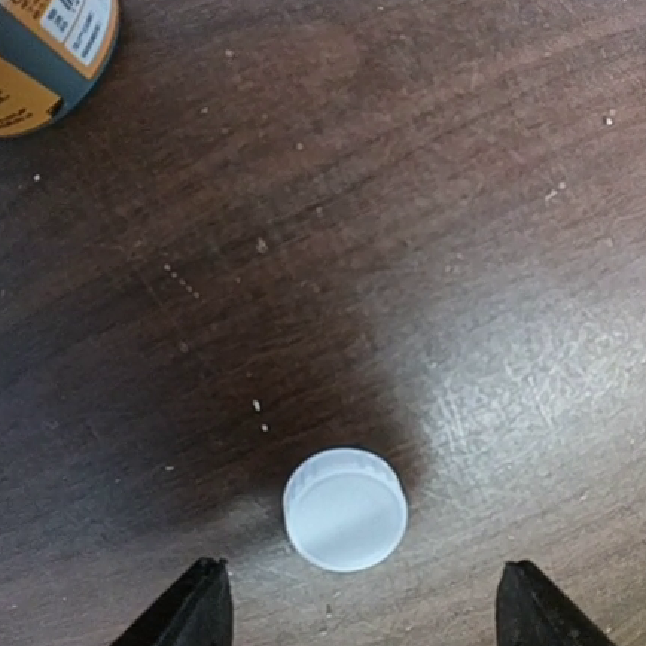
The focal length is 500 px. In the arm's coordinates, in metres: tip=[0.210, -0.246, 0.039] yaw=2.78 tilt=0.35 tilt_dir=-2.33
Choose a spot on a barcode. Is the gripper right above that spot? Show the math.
Barcode: at (69, 0)
Going straight down, the gripper lands at: (353, 541)
Gap right in the image ≈ -0.058 m
Gap up in the image ≈ 0.117 m
Image right, in the arm's axes = (cos(yaw), sin(yaw)) = (cos(2.78), sin(2.78)) = (-0.935, 0.354)
Image up, in the arm's axes = (-sin(yaw), cos(yaw)) = (-0.354, -0.935)
Move = gap right × image right + gap up × image up = -0.058 × (-0.935, 0.354) + 0.117 × (-0.354, -0.935) = (0.013, -0.130) m
Goal = tip + move = (0.210, -0.246) + (0.013, -0.130) = (0.223, -0.376) m
Distance to move = √(0.013² + (-0.130)²) = 0.131 m
Lined up (within 0.02 m)? 0.131 ≥ 0.02, so no
